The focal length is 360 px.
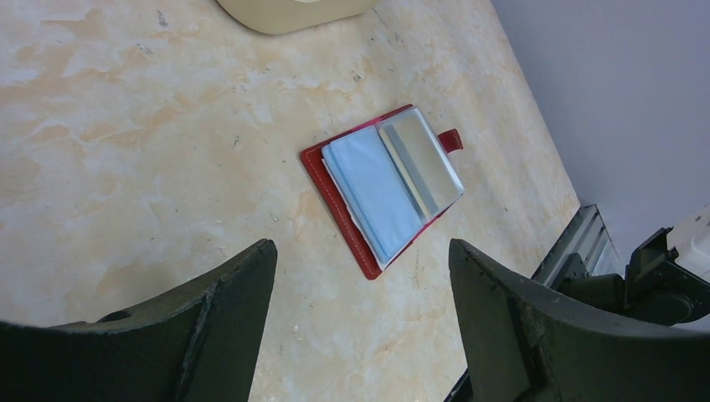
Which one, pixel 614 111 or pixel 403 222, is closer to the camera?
pixel 403 222

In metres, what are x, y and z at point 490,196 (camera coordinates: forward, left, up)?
(0.420, -0.150, 0.006)

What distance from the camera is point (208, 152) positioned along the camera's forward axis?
207 millimetres

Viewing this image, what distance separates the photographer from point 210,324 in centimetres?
8.6

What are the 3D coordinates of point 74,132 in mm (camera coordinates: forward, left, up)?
(166, 133, 32)

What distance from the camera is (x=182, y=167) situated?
0.638 feet

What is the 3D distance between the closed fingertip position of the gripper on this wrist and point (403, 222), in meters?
0.141

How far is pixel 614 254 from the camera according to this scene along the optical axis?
2.236ft

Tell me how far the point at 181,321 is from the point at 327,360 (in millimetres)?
165

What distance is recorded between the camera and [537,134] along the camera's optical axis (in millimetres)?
596

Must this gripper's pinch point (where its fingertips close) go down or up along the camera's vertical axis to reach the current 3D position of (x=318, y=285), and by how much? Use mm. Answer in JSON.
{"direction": "down", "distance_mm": 34}

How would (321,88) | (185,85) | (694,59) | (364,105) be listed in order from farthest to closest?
(694,59), (364,105), (321,88), (185,85)

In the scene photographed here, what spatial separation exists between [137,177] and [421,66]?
12.43 inches

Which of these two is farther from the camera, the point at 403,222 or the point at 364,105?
the point at 364,105

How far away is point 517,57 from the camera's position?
69.1cm

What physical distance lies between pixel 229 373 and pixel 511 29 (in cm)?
75.3

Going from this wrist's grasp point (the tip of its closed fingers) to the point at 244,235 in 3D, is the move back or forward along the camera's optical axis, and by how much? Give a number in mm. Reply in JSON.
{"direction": "forward", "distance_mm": 58}

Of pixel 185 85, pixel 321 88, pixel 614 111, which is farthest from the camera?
pixel 614 111

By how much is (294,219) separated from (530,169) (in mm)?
419

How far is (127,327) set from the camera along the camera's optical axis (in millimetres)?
61

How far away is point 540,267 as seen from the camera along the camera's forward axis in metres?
0.459

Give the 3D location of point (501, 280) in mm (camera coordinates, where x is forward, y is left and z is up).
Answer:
(98, -38, -22)

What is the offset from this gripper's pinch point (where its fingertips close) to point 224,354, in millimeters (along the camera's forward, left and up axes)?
(-55, 36, -21)

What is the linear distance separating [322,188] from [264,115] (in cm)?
6.2

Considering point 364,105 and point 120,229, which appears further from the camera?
point 364,105

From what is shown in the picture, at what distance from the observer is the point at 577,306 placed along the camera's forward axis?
8.2 centimetres
